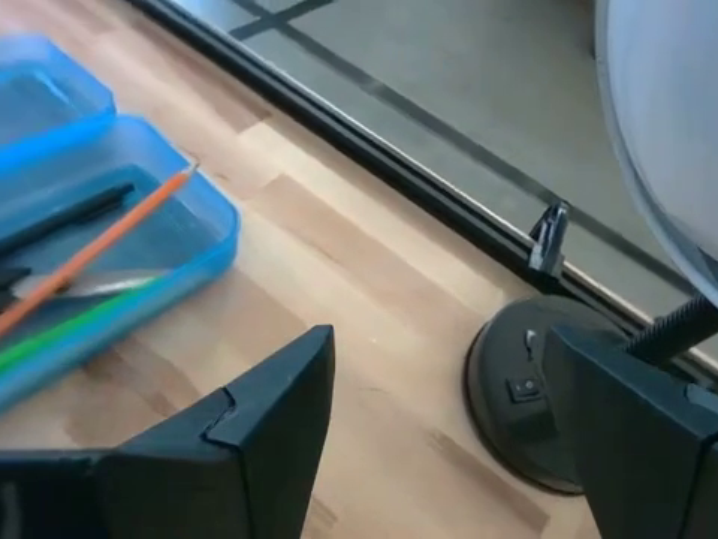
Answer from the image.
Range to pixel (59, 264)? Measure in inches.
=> 12.6in.
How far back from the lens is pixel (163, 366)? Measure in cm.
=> 29.6cm.
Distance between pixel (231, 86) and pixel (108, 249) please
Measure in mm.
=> 196mm.
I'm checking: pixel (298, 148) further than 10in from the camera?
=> Yes.
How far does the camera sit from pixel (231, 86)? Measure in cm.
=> 44.7cm.
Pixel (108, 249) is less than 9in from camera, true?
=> No.
